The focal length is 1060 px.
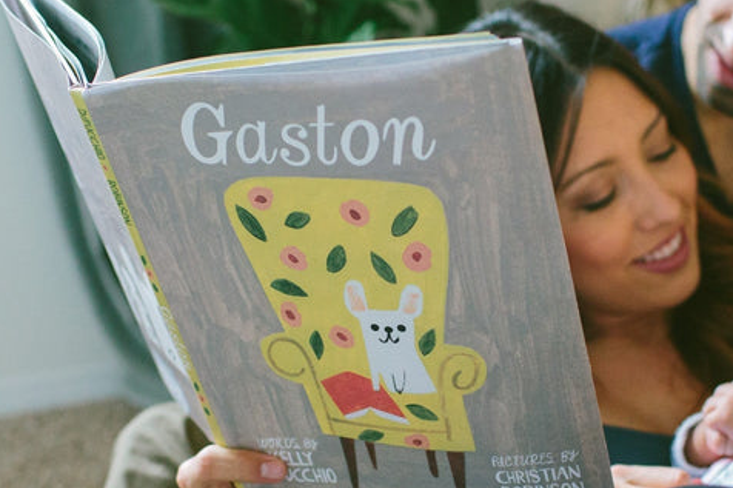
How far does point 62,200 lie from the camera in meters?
1.82

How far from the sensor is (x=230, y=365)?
0.64 meters

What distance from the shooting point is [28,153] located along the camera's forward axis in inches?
73.1

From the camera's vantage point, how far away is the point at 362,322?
594 millimetres

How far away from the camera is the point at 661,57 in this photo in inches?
44.9

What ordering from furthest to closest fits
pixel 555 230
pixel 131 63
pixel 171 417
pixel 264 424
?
pixel 131 63 > pixel 171 417 > pixel 264 424 > pixel 555 230

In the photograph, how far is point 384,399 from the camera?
2.02 feet

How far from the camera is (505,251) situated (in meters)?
0.55

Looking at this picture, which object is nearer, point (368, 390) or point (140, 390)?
point (368, 390)

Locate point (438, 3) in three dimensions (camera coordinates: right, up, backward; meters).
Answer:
(0.11, 0.38, -1.74)

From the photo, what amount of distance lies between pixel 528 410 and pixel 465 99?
19 cm

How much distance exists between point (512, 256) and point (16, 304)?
1.52 metres

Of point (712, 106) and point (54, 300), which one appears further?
point (54, 300)

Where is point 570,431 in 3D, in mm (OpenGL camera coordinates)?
(114, -105, -583)

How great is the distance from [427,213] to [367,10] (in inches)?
44.6

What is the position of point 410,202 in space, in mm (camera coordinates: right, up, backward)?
(23, 21, -551)

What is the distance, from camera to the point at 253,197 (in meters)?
0.58

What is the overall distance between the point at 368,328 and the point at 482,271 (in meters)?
0.08

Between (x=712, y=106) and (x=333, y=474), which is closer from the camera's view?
(x=333, y=474)

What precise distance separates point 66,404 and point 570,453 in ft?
5.01

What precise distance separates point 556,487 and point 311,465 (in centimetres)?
16

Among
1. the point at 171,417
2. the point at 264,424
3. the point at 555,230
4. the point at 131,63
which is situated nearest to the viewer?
the point at 555,230

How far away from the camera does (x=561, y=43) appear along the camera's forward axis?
0.90 meters
